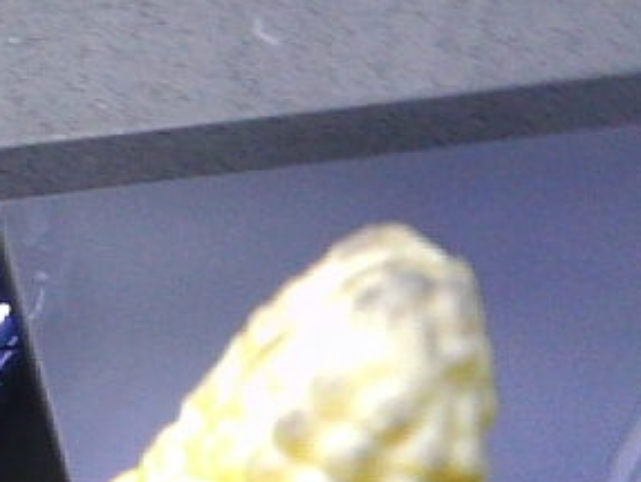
### What's the camera's distance to pixel (447,451) (centimeters)? Roughly is fine. Format: JSON
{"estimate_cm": 9}

### Who's closer to the camera, pixel (10,128) or pixel (223,249)? Format: JSON
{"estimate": "pixel (10,128)"}

### Pixel (469,84): less than 30 centimeters from camera? Format: JSON
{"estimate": false}

### I want to know how far pixel (543,52) is from the camera. Report lengths in centimeters. Roughly is fine. Format: JSON
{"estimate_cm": 60}

### Depth-wise, how much farther is pixel (75,314) than pixel (612,10) (centimeters)? Roughly is fine. Format: JSON
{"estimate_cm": 9}

